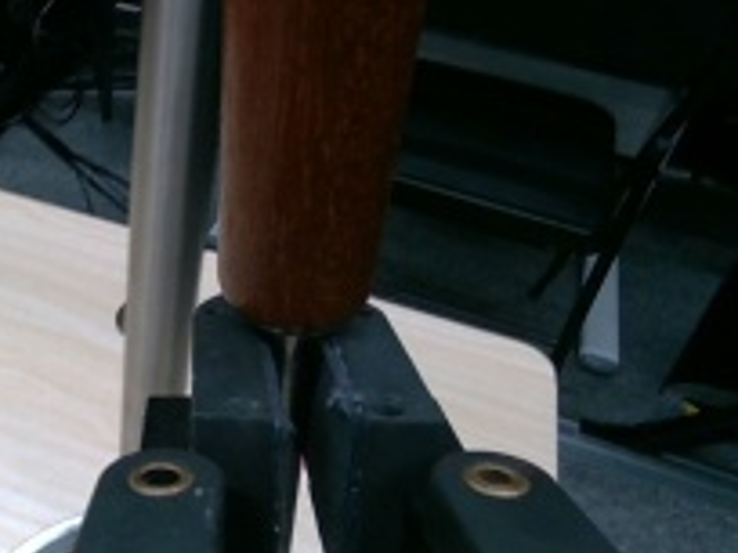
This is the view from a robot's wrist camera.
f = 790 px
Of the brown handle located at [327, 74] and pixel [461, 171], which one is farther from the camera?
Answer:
pixel [461, 171]
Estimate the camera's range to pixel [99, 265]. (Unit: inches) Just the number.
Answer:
20.4
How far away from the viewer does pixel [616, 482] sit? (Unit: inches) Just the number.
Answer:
53.3
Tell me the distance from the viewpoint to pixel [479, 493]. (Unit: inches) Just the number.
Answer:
2.8
